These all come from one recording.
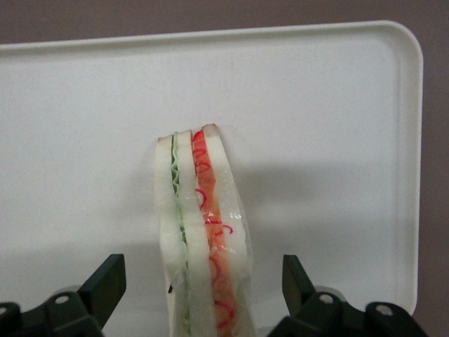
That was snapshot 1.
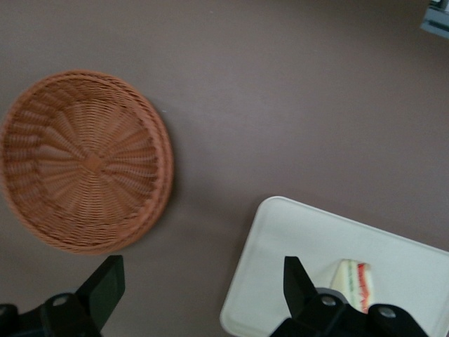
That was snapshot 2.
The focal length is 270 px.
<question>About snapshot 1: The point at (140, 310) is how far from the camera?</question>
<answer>Approximately 22.9 centimeters.</answer>
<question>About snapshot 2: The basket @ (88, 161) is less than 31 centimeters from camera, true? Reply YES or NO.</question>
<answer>NO.</answer>
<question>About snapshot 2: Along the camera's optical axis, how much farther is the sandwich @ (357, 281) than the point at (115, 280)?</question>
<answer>Approximately 31.8 centimeters.</answer>
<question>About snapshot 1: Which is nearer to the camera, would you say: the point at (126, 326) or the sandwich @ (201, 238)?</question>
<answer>The sandwich @ (201, 238).</answer>
